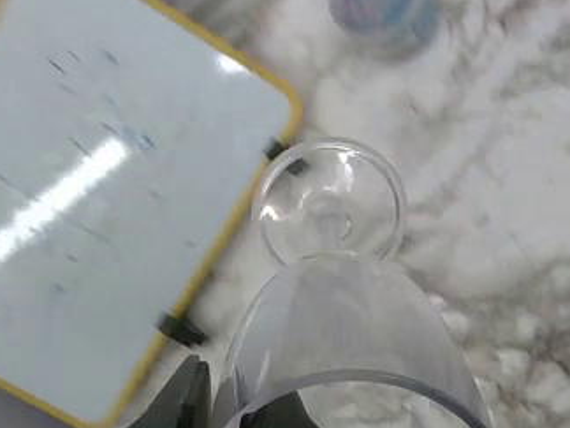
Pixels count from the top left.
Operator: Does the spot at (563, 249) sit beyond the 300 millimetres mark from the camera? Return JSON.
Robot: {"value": true}
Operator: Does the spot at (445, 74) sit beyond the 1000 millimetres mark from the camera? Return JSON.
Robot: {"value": false}
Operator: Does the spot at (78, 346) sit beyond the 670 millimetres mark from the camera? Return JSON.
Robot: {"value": false}
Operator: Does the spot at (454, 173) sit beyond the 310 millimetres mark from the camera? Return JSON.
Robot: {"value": true}
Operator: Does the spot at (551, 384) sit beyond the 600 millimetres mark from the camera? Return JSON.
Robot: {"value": false}
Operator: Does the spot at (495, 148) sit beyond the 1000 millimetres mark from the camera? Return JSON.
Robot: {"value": false}
